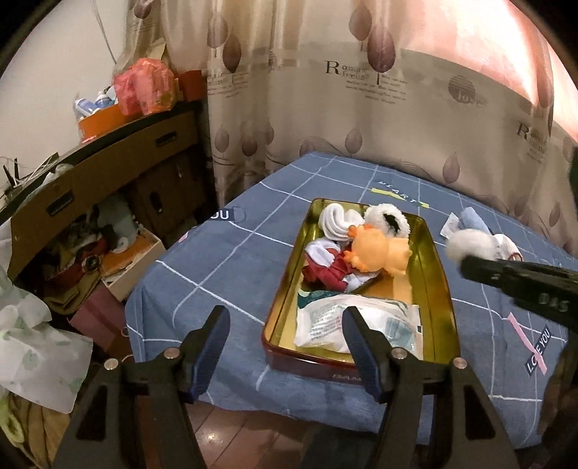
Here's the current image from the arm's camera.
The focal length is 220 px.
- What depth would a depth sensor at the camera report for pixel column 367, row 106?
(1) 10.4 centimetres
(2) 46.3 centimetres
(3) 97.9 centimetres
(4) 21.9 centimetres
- 2
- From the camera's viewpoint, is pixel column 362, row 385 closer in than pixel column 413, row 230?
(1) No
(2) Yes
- 2
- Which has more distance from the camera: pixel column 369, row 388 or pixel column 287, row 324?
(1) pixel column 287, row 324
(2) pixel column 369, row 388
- 1
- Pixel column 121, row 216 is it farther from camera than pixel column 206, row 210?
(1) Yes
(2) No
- 2
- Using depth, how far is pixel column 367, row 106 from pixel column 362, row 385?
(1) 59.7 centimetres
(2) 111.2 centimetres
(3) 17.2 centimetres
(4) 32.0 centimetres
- 1
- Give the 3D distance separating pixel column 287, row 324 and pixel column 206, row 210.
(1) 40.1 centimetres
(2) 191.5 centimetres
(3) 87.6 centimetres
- 3
